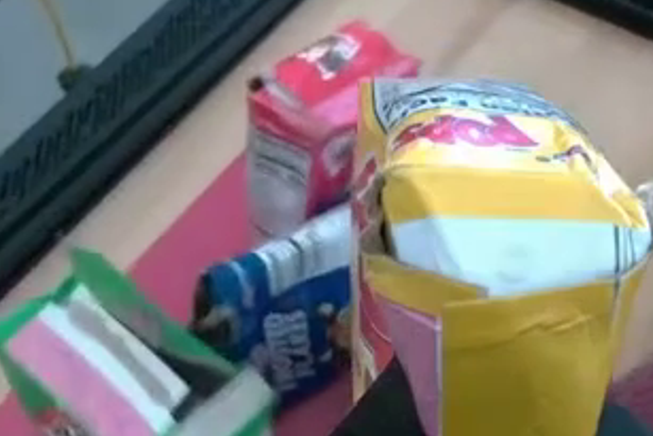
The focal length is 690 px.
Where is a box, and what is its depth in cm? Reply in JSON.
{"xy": [303, 96], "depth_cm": 26.5}
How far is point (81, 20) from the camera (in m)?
1.594
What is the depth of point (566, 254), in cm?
6.4
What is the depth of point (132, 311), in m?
0.192
